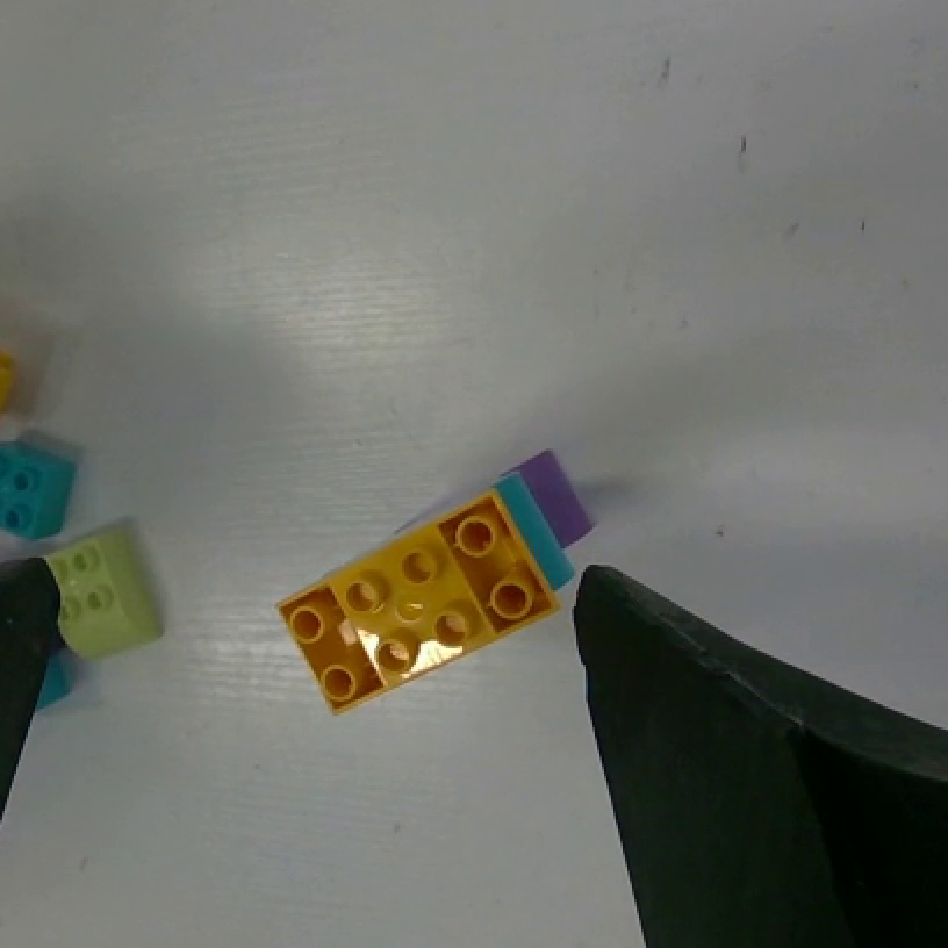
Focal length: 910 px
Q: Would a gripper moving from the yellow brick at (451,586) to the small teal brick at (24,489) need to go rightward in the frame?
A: no
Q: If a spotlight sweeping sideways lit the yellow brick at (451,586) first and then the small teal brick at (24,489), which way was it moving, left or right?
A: left
